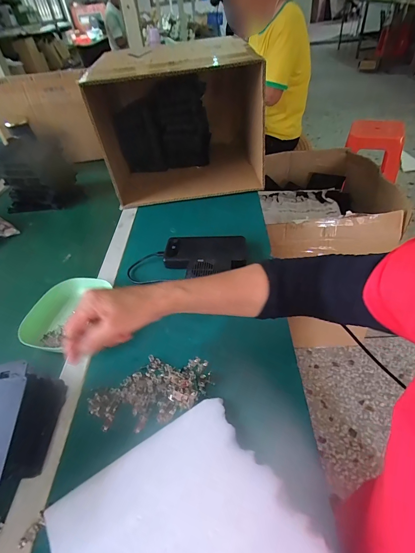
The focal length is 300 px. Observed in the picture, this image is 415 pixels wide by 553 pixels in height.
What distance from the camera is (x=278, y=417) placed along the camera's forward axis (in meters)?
0.366

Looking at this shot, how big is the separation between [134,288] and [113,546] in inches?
9.78

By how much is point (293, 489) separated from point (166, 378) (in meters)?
0.196

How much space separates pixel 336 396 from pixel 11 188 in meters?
1.220

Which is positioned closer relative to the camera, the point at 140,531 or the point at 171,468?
the point at 140,531

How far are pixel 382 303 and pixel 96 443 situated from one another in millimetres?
358

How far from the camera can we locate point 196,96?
2.465 ft

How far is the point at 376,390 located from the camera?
109.5 cm

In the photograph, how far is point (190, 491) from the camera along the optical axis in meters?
0.316

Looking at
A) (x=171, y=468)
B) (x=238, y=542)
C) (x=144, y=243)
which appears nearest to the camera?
(x=238, y=542)

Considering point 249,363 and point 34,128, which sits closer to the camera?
point 249,363

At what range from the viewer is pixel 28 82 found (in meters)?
0.825

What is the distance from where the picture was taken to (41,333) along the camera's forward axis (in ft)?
1.586

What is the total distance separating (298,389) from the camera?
39.1 cm

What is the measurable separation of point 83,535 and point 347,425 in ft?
3.229

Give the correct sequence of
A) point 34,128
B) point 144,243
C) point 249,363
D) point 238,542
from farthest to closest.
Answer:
point 34,128 → point 144,243 → point 249,363 → point 238,542

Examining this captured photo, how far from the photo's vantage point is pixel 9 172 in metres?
0.748

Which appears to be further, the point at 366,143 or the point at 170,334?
the point at 366,143

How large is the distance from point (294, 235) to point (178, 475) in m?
0.707

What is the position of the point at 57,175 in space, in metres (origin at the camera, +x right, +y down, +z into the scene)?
(-0.396, -0.265, 0.798)

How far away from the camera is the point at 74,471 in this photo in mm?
349

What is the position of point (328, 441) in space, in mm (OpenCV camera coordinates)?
(402, 547, 1002)

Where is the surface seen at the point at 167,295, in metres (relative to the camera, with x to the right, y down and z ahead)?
(-0.045, 0.021, 0.339)
